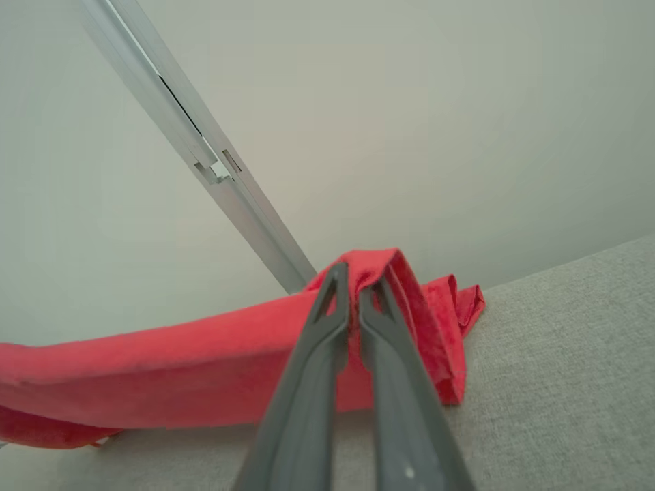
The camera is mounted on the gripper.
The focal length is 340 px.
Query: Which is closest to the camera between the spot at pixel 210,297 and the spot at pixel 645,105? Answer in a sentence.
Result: The spot at pixel 645,105 sits closer.
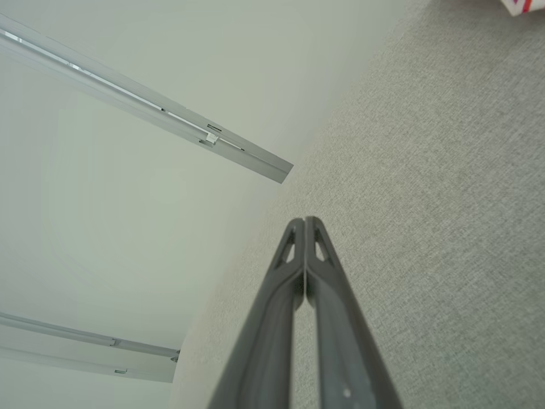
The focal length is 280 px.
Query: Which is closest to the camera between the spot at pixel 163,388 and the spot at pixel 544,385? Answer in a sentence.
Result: The spot at pixel 544,385 sits closer.
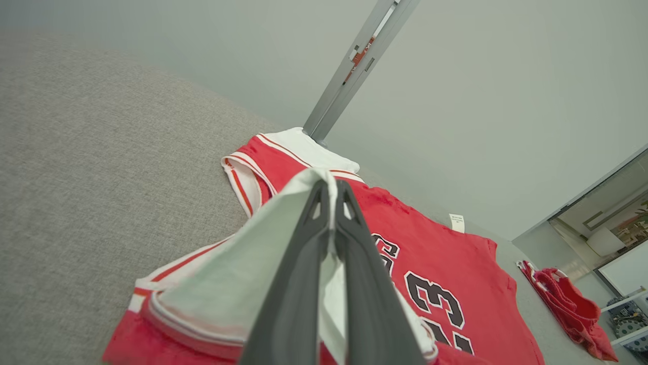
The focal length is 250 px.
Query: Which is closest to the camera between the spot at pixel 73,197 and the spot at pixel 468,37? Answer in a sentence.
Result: The spot at pixel 73,197 sits closer.
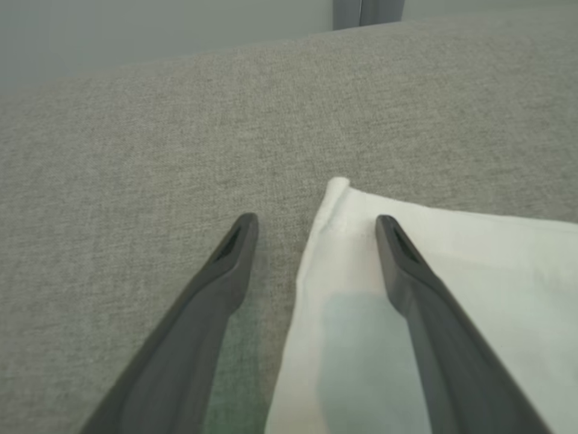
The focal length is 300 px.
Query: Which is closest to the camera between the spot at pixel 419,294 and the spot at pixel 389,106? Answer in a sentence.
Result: The spot at pixel 419,294 sits closer.
